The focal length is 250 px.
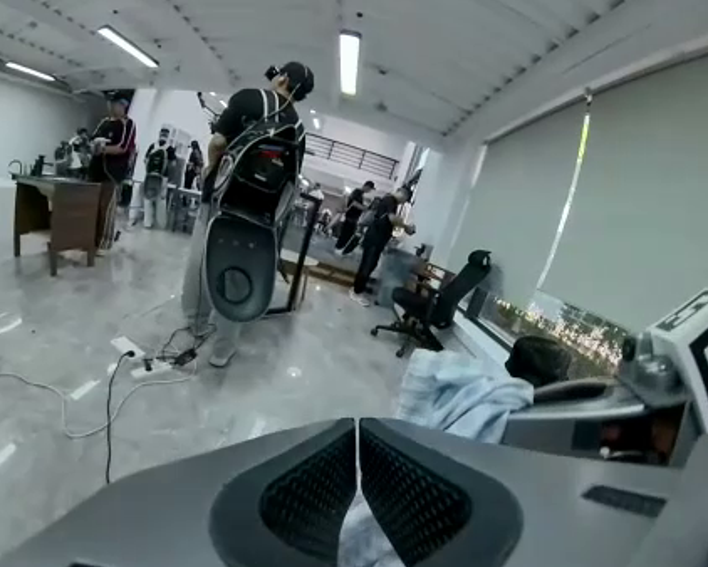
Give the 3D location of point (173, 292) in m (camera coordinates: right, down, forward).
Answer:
(-1.464, 0.061, 1.806)

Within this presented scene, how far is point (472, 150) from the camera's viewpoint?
3.015 m

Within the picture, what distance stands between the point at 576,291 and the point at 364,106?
3.849 metres

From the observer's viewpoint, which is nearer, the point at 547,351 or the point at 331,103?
the point at 547,351

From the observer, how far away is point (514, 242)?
199.2 centimetres

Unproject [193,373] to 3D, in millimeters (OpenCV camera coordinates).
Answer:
(-802, 441, 1096)

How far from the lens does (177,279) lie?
6.832 feet

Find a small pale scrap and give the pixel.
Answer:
[366, 547]

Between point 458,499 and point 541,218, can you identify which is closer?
point 458,499

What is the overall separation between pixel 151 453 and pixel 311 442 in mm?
1027

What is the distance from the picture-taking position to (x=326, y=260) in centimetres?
412.7

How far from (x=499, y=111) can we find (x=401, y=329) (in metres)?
2.699

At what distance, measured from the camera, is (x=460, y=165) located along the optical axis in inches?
126.89

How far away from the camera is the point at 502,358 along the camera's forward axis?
1619 millimetres

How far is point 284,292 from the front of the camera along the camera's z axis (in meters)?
2.130

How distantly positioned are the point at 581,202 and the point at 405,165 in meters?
4.106

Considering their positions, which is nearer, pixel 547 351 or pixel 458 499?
pixel 458 499

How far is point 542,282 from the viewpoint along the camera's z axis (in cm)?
154.8
